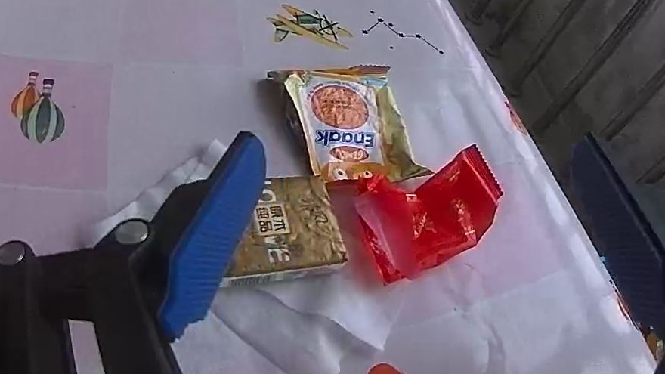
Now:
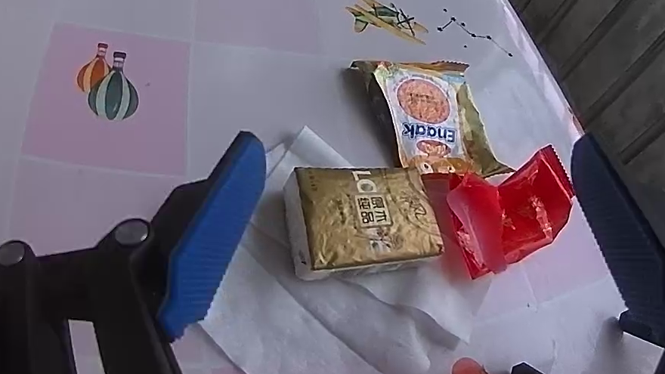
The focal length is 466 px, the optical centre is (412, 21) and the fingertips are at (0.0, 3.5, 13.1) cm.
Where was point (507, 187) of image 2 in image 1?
[426, 189]
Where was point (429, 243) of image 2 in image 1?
[331, 251]
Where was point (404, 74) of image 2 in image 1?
[319, 81]
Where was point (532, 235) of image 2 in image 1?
[453, 238]
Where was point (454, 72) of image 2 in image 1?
[374, 75]
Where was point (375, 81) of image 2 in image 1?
[286, 90]
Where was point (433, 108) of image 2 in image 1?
[350, 113]
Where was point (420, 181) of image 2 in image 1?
[324, 189]
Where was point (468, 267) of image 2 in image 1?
[381, 273]
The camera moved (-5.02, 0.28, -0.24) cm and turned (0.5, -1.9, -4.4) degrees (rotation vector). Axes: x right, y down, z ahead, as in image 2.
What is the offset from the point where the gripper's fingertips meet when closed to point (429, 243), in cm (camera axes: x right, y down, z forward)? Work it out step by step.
In image 1: (331, 251)
Lens distortion: too large to triangulate
Depth by eye: about 21.3 cm
Right of the camera: about 0.8 cm
Down from the camera: about 11.0 cm
Offset = (right, down, depth) - fingertips = (0.8, 11.0, 21.3) - (0.0, 3.5, 13.1) = (0.8, 7.5, 8.2) cm
Between the fingers? no
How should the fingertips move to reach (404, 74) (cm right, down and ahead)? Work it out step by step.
In image 1: (319, 81)
Lens distortion: small
Corrected for the turn = (319, 81) rotated by (-0.5, 1.9, 4.4) degrees = (330, 78)
Disparity in x = 330 - 404 = -74 px
Pixels from centre = 330 - 412 = -82 px
Depth = (focal length * move right - pixels from centre * move ahead) / disparity = (466 * (-5.02) - (-82) * (-0.24)) / (-74) = (-2339.32 - 19.68) / (-74) = -2359 / (-74) = 31.9 cm
Right of the camera = (x - centre x) * depth / focal length = (404 - 412) * 31.9 / 466 = -0.5 cm
Down from the camera = (y - centre y) * depth / focal length = (74 - 21) * 31.9 / 466 = 3.6 cm
Offset = (right, down, depth) - fingertips = (-0.5, 3.6, 31.9) - (0.0, 3.5, 13.1) = (-0.5, 0.1, 18.8) cm
Between the fingers? no
